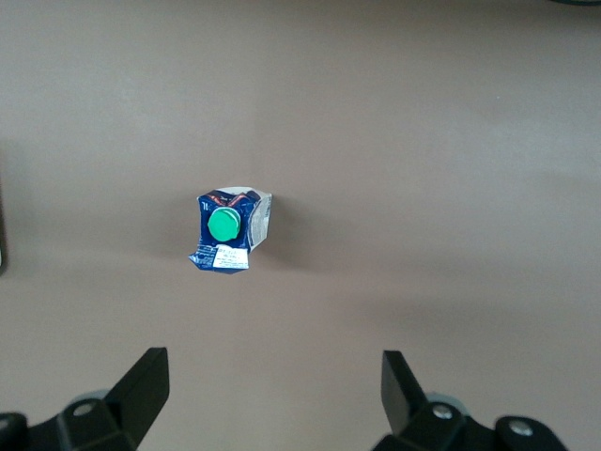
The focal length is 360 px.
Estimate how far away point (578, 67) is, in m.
0.530
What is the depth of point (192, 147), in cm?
54.6
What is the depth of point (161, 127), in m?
0.541
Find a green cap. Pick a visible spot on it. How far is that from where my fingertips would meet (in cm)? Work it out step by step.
Where the fingertips would meet: at (278, 359), depth ~ 16.4 cm
Green cap: at (223, 221), depth ~ 35.8 cm
Ahead = object depth - fingertip depth = 35.8 - 16.4 = 19.4 cm
Right of the fingertips ~ -6.7 cm
Down from the fingertips ~ -6.5 cm
Total distance = sqrt(ahead**2 + right**2 + down**2) = sqrt(19.4**2 + (-6.7)**2 + (-6.5)**2) = 21.5 cm
